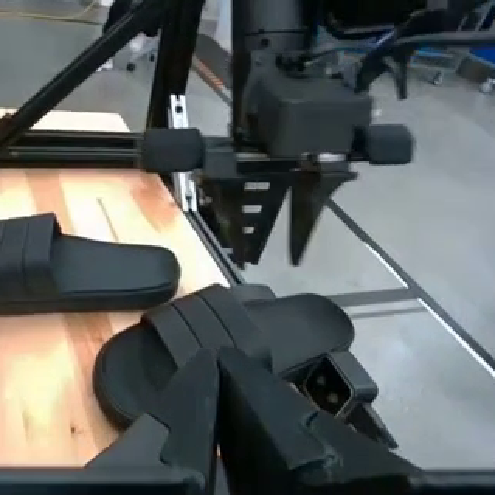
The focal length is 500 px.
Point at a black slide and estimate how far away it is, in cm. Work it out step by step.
Position in the image: (20, 269)
Endpoints: (42, 214), (45, 312)
Apparent size = √((45 − 42)² + (312 − 214)²) = 98 px
True size ≈ 8.9 cm
Depth = focal length × true size / apparent size = 500 × 8.9 / 98 = 45.4 cm
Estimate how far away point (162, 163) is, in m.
0.33
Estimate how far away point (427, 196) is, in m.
3.14
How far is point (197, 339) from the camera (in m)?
0.40
